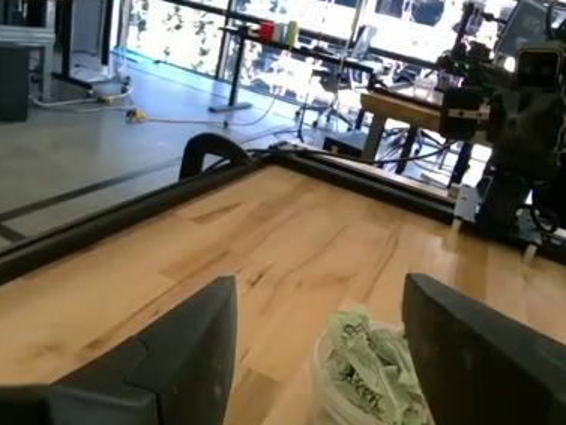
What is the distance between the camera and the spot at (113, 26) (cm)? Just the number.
442.0

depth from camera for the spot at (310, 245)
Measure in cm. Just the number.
55.9

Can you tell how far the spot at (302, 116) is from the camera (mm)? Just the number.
4439

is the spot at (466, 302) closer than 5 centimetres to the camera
no

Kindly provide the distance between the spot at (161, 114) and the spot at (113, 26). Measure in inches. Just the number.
43.1

